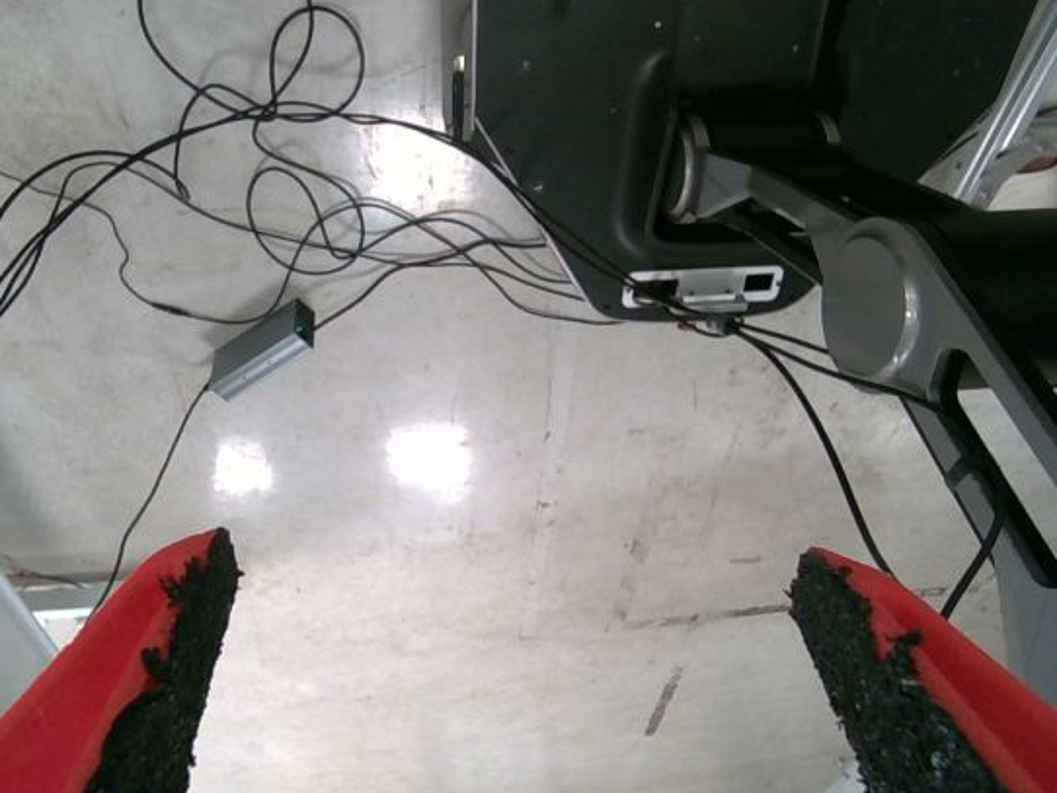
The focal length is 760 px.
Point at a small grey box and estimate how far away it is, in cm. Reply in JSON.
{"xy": [262, 349], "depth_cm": 132.3}
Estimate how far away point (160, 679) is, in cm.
7.6
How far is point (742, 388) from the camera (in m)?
1.646
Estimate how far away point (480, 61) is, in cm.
81.4
